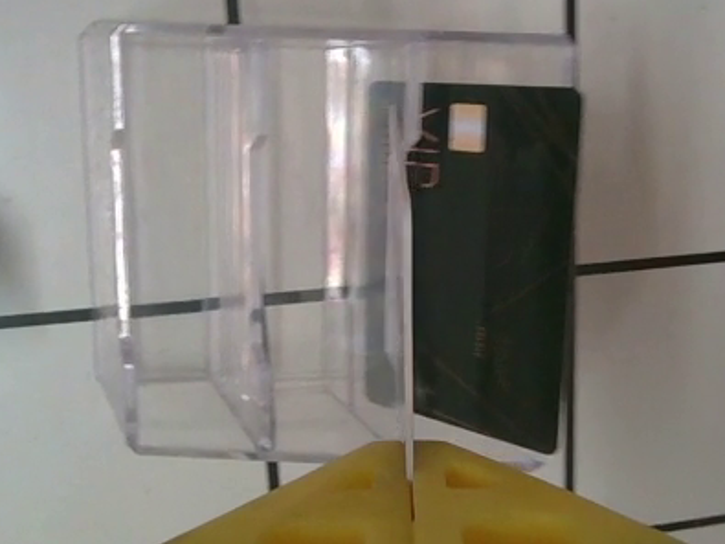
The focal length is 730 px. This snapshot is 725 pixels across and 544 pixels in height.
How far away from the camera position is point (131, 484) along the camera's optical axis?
23.6 centimetres

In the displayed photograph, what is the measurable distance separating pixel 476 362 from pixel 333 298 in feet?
0.201

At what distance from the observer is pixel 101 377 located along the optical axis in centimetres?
22.5

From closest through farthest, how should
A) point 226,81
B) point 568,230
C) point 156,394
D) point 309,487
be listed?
point 309,487 < point 568,230 < point 226,81 < point 156,394

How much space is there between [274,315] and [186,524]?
0.076 metres

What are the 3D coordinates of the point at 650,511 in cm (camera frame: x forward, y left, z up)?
(26.1, -10.3, -8.5)

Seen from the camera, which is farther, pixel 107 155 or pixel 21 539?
pixel 21 539

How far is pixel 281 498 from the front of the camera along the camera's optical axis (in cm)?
7.6

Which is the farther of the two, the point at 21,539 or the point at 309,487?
the point at 21,539

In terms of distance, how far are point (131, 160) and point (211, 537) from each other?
157 mm

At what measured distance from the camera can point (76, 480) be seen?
233 millimetres

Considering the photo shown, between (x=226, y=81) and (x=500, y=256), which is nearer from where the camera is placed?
(x=500, y=256)

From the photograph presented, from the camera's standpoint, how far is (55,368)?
223mm

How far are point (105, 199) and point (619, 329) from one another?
167 mm

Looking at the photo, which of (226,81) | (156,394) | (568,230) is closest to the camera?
(568,230)

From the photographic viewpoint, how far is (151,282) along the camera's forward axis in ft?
0.713

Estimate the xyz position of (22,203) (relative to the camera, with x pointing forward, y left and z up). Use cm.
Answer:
(20.9, 9.6, 2.0)

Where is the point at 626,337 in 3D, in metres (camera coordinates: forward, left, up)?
(0.242, -0.089, -0.022)

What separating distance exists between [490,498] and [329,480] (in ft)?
0.057

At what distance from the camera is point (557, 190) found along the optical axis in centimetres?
15.9

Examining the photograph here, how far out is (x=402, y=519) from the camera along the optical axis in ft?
0.235

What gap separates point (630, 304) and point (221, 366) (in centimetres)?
13.4

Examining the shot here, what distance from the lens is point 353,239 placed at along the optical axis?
0.221 metres
